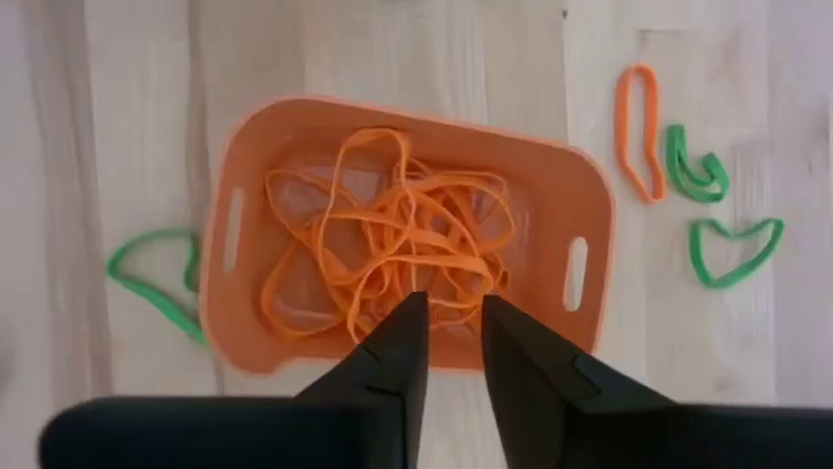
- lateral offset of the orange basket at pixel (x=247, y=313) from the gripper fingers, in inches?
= 3.1 to the left
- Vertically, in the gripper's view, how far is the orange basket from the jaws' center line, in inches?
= 1.3 down
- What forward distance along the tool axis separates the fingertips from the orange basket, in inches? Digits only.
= 2.1
